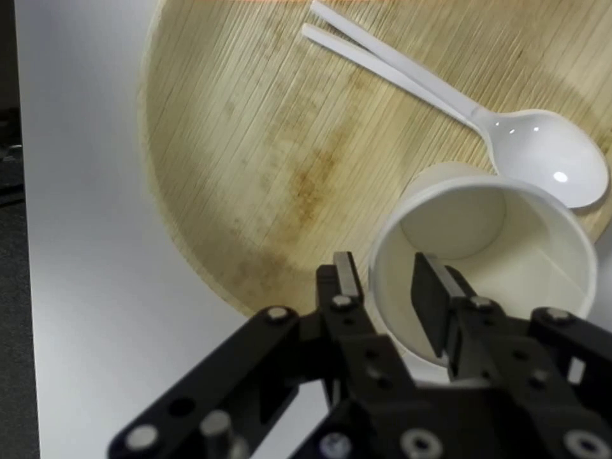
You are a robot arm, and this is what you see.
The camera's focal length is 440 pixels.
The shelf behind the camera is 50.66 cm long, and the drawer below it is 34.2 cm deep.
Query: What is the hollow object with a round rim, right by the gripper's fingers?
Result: A cup
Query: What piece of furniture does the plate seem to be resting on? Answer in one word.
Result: Table
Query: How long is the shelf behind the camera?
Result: 50.66 cm
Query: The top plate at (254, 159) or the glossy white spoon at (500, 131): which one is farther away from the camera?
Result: the top plate
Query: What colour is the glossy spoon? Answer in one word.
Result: White
